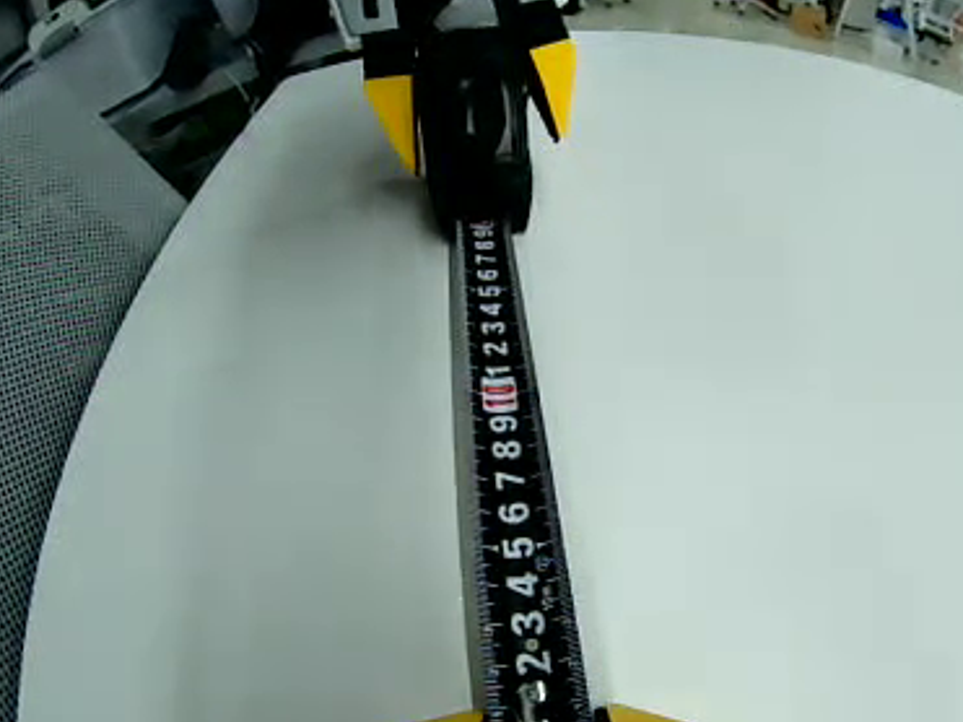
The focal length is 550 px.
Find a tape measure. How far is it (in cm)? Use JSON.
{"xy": [536, 702], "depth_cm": 11.0}
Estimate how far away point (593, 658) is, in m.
0.132
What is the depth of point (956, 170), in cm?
27.3
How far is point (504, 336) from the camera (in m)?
0.182
